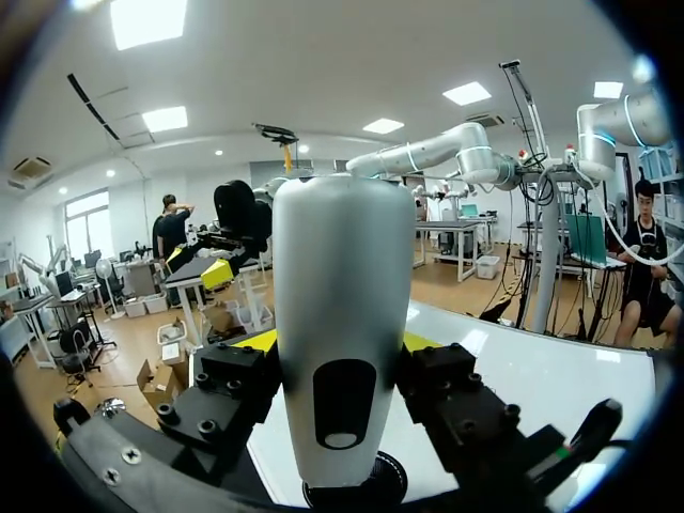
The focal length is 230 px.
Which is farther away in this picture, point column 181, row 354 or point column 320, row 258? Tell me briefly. Point column 181, row 354, by depth.
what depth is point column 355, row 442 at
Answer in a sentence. Point column 355, row 442 sits about 0.07 meters away.
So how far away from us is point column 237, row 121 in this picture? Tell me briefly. Depth: 2.77 meters.
